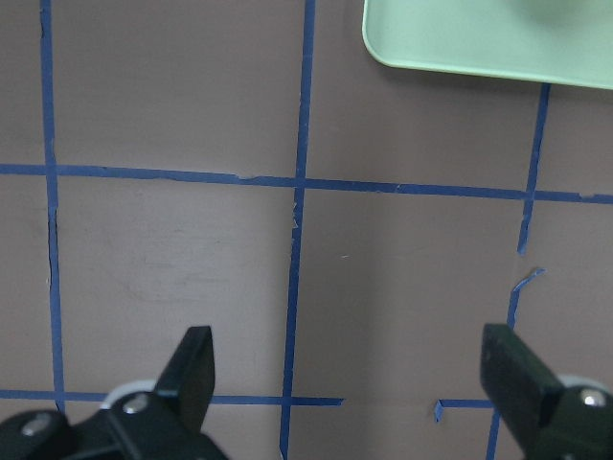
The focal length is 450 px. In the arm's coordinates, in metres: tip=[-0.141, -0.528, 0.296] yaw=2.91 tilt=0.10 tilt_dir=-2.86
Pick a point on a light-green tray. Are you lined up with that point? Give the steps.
Light-green tray: at (539, 40)
Going straight down, the gripper lands at: (305, 221)
Error right in the picture ≈ 0.231 m
Error up in the picture ≈ 0.174 m
Picture right, in the arm's axes = (cos(yaw), sin(yaw)) = (cos(2.91), sin(2.91)) = (-0.973, 0.230)
Picture up, in the arm's axes = (-sin(yaw), cos(yaw)) = (-0.230, -0.973)
Move = error right × picture right + error up × picture up = 0.231 × (-0.973, 0.230) + 0.174 × (-0.230, -0.973) = (-0.265, -0.116) m
New position = tip + move = (-0.141, -0.528) + (-0.265, -0.116) = (-0.406, -0.644) m
Length of the move = √((-0.265)² + (-0.116)²) = 0.289 m
Lined up (within 0.02 m)? 0.289 ≥ 0.02, so no
